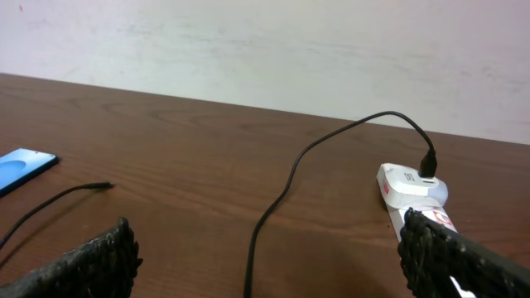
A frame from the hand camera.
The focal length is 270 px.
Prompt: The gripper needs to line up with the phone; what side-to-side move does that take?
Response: left by 34.1cm

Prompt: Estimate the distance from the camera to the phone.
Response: 38.0cm

